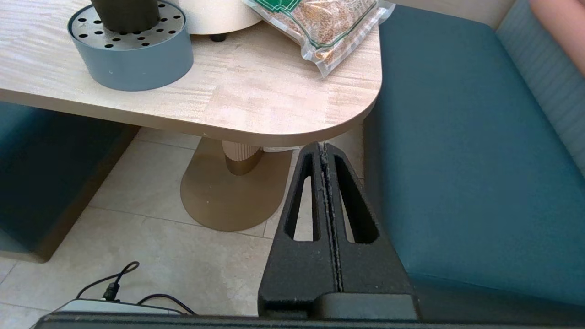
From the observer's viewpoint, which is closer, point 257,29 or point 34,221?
point 257,29

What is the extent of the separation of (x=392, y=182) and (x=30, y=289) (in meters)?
1.018

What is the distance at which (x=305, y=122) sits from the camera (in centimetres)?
31.5

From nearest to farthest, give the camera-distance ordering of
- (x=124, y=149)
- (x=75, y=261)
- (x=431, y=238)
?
(x=431, y=238) < (x=75, y=261) < (x=124, y=149)

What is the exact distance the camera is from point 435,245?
0.551 meters

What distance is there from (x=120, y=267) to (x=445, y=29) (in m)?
1.363

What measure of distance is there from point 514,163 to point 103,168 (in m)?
1.221

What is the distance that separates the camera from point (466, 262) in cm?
53.3

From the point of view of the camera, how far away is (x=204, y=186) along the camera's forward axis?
3.659 feet

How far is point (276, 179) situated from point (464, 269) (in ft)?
2.463

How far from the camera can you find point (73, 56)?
0.363 m

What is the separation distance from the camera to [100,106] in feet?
0.998

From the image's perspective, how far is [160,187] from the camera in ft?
3.433

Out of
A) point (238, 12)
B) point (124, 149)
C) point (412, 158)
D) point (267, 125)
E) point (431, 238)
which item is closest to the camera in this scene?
point (267, 125)

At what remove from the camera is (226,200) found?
3.573 feet

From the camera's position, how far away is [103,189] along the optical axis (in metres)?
1.024

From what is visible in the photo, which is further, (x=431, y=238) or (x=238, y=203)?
(x=238, y=203)

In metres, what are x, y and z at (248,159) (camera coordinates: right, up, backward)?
(-0.167, 0.021, -1.121)

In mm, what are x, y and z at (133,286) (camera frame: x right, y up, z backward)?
(-458, -351, -845)

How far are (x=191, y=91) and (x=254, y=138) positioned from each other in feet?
0.317

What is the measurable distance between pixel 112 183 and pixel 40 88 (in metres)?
0.818

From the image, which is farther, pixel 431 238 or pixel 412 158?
pixel 412 158

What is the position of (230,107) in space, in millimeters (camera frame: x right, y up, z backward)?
(-68, 62, -321)
